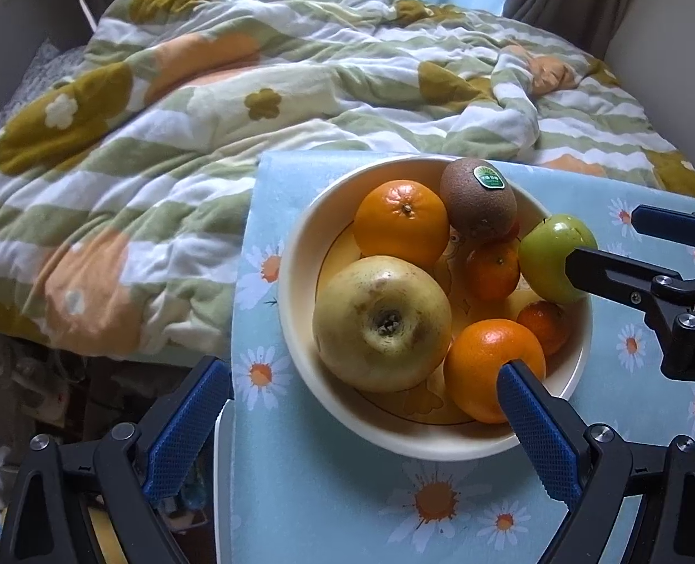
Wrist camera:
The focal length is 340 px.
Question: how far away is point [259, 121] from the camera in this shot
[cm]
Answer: I'd estimate 53.9 centimetres.

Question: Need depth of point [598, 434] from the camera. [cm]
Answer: Its depth is about 6.3 centimetres.

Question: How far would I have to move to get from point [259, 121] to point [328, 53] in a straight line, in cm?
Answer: Looks like 26.0 centimetres.

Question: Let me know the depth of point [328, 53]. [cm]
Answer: Somewhere near 62.8 centimetres.

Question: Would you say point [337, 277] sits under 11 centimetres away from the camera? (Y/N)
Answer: N.

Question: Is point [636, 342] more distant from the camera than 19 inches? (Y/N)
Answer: N.

